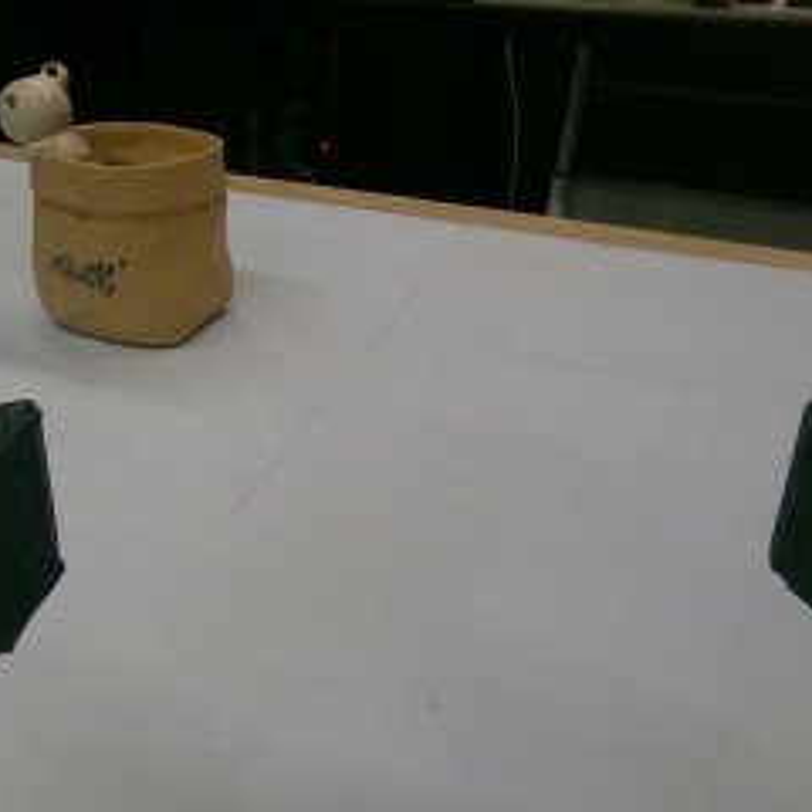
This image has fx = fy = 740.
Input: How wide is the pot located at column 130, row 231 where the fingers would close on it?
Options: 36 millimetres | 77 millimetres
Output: 77 millimetres
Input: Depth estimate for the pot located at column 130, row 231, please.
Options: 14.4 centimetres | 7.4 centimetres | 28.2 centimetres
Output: 28.2 centimetres
